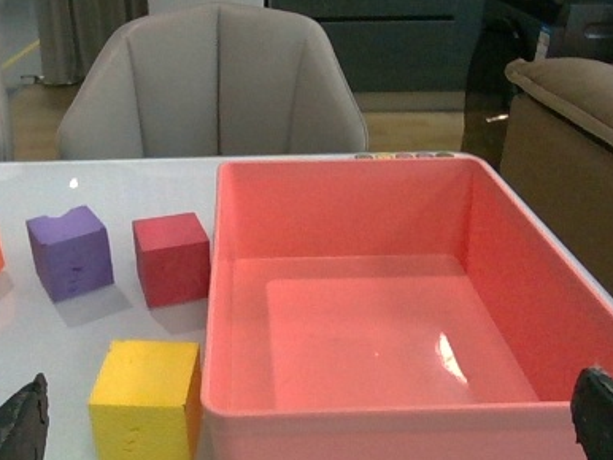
what is distance of the point at (418, 343) to the camera
Roughly is fine.
=> approximately 528 millimetres
Depth check: which is nearer the camera, the point at (351, 322) or the point at (185, 67)?
=> the point at (351, 322)
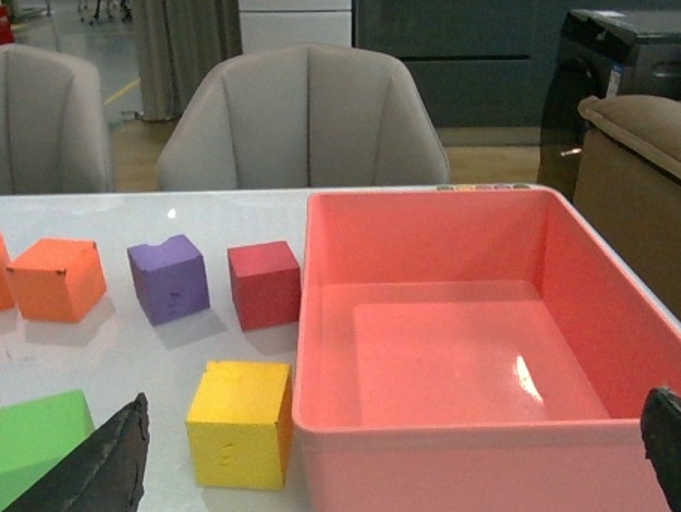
what is distance of the point at (407, 243) to the camera
Roughly is fine.
=> approximately 613 millimetres
Depth check: which is nearer the camera, the point at (220, 384) or the point at (44, 156)?
=> the point at (220, 384)
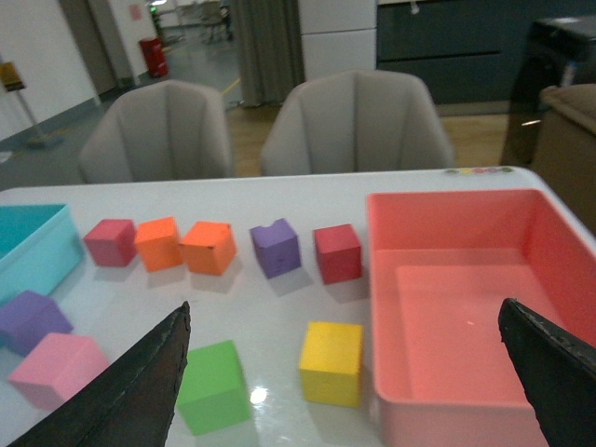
what is distance of the point at (83, 349) to the camera
Roughly is fine.
=> approximately 415 millimetres
Depth check: which is nearer the camera, the point at (145, 381) or the point at (106, 167)?
=> the point at (145, 381)
